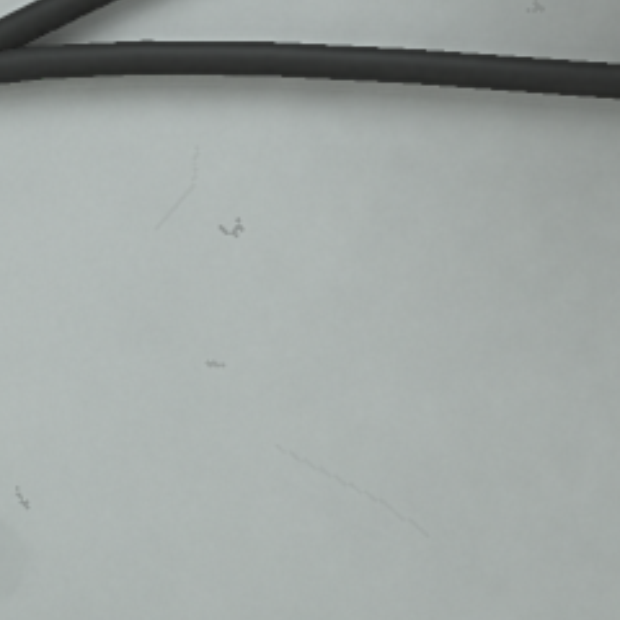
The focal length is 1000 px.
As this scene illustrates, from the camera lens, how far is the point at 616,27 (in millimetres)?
170

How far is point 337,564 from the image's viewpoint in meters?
0.18

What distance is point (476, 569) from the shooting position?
183mm

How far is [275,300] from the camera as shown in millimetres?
176

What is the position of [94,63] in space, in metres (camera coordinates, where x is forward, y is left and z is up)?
(0.164, 0.036, 0.041)

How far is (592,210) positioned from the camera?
0.572 ft

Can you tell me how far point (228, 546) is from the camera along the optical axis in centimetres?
18.2

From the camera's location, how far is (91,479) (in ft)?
0.59

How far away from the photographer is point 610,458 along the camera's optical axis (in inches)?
7.11

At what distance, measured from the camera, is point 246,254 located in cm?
17.5
